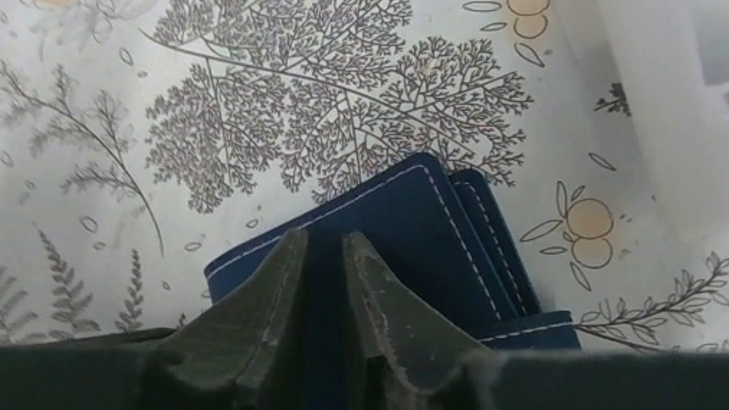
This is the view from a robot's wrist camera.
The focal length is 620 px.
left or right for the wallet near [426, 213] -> My answer: right.
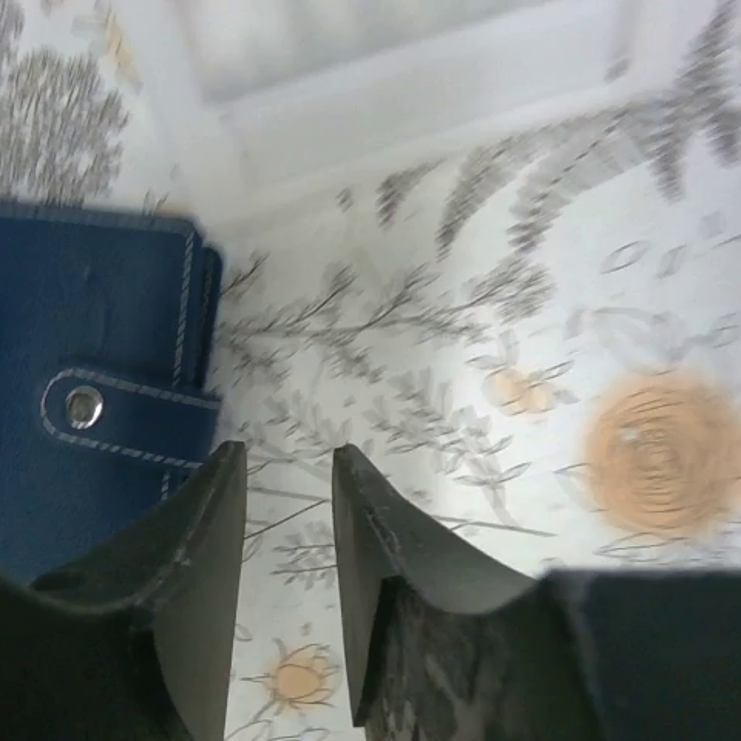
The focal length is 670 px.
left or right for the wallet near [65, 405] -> My answer: left.
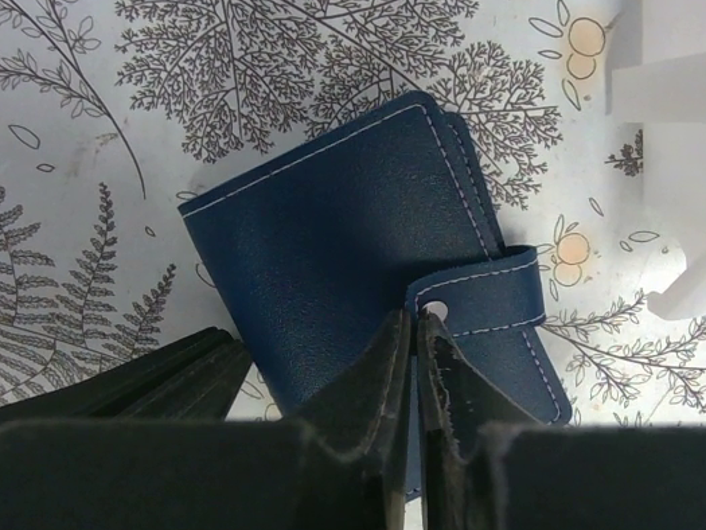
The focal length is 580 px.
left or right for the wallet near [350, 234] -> My answer: left.
